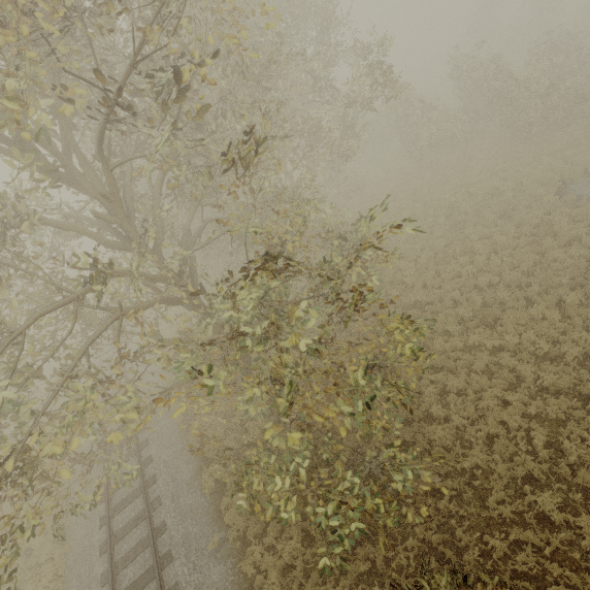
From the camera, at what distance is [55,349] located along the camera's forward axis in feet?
23.7

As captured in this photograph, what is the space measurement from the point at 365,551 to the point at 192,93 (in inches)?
531

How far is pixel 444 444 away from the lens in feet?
33.9

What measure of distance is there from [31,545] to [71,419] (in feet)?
41.8

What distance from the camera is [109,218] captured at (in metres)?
7.89

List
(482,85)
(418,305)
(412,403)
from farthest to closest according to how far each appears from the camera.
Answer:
(482,85) > (418,305) > (412,403)

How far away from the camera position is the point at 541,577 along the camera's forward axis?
764 centimetres

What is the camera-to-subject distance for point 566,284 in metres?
12.7

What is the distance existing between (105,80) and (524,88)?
919 inches

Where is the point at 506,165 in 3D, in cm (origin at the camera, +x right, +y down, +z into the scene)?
(1287, -789, 2026)

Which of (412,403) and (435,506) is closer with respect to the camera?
(435,506)

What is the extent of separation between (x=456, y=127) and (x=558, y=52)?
7329 mm

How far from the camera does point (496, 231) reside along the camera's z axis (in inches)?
646

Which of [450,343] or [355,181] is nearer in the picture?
[450,343]

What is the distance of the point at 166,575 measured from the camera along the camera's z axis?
10.2 metres

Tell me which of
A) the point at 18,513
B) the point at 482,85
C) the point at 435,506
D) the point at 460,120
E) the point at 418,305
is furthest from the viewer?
the point at 460,120

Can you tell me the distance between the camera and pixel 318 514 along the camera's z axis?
7981mm

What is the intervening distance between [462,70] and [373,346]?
24.4 meters

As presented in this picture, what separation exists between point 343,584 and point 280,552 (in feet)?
6.58

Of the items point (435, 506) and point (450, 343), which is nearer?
point (435, 506)
